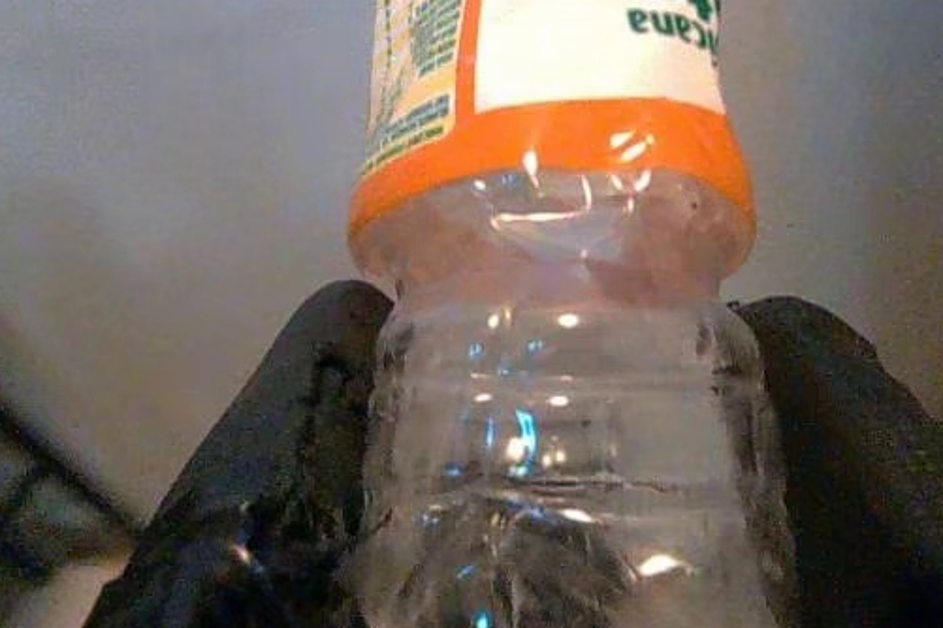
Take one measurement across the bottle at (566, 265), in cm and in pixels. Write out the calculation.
Physical size ≈ 4.1 cm
Edge pixels: (360, 265), (736, 265)
Apparent size = 736 - 360 = 376 px
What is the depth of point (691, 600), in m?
0.066
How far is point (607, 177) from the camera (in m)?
0.071
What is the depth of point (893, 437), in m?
0.067
